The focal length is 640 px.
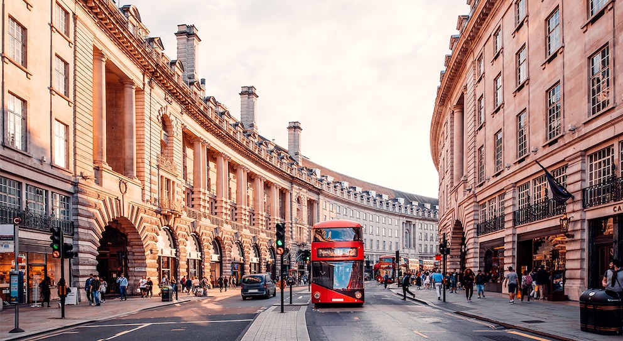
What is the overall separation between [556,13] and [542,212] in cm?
916

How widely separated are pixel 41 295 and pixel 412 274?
49398 millimetres

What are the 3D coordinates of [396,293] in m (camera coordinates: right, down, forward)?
(6.41, 9.27, 48.16)

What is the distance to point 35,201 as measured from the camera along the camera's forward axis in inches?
1211

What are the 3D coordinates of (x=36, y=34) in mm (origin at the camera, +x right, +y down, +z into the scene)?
(-13430, -6661, 31250)

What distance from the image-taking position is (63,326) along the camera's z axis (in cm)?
2122

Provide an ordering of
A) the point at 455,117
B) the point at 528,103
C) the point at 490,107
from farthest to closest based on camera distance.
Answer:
the point at 455,117
the point at 490,107
the point at 528,103

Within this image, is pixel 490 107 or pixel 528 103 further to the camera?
pixel 490 107

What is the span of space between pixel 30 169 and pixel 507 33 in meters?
26.2

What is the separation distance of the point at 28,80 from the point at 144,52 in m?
15.1

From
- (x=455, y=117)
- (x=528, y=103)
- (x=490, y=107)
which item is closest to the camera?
(x=528, y=103)

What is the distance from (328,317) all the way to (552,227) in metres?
11.8

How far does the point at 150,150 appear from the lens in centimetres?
4678

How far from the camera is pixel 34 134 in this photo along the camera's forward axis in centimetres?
3072

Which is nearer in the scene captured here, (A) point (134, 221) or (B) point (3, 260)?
(B) point (3, 260)

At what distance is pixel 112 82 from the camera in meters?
45.4

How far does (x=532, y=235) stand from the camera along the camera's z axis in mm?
31688

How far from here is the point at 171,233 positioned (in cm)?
5244

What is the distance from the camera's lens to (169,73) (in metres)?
50.6

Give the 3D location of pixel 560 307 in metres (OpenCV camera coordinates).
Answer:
(9.77, 5.37, 25.09)

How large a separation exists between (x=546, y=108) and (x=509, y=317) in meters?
12.0

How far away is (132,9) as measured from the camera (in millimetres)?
44781

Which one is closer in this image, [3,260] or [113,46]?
[3,260]
